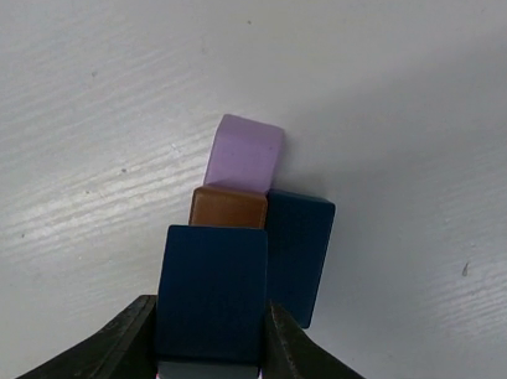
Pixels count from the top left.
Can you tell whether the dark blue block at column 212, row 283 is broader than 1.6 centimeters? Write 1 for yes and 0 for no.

1

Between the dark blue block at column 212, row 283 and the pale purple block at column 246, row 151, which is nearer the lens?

The dark blue block

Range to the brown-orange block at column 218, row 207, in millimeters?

192 millimeters

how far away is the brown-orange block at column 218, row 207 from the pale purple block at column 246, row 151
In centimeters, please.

3.8 centimeters

